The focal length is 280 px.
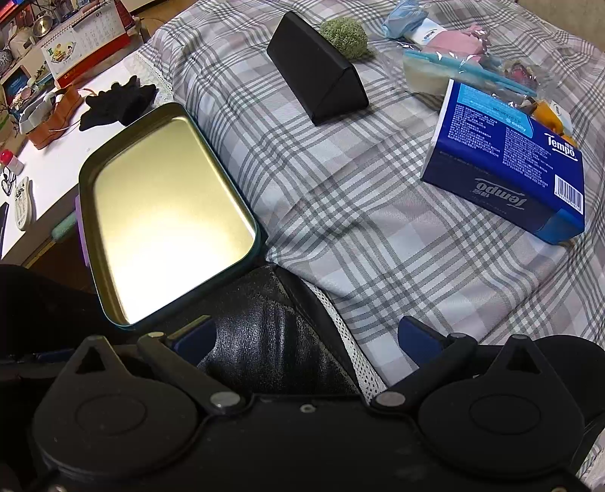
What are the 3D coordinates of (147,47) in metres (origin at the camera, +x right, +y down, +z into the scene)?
(-0.406, -0.504, 0.481)

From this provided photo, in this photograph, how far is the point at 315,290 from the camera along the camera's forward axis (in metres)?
0.263

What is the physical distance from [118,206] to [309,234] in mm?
279

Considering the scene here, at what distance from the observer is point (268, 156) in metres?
0.269

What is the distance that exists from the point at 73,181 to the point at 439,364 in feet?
1.885

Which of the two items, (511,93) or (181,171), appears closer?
(511,93)

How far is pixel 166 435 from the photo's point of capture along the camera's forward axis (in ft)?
0.132

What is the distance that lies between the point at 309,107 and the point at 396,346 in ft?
0.766

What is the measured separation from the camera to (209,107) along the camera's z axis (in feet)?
1.068

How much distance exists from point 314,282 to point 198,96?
0.995 feet

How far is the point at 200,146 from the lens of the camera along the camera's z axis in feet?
1.139

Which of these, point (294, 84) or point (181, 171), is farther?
point (181, 171)

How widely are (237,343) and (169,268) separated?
0.133m

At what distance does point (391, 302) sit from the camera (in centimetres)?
20.7

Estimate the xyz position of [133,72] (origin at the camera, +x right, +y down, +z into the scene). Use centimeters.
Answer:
(-42.0, -42.1, 47.5)

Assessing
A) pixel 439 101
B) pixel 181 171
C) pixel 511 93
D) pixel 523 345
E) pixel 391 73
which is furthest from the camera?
pixel 181 171

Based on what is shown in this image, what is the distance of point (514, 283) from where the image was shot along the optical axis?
0.609ft

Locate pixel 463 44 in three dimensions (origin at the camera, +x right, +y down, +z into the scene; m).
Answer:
(0.176, -0.235, 0.223)

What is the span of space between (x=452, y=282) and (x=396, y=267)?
0.160ft

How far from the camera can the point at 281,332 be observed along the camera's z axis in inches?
8.69

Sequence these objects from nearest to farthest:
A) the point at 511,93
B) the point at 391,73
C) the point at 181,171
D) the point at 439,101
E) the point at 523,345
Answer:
the point at 523,345 < the point at 511,93 < the point at 439,101 < the point at 391,73 < the point at 181,171

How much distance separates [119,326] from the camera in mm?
237

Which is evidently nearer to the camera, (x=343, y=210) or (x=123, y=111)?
(x=343, y=210)
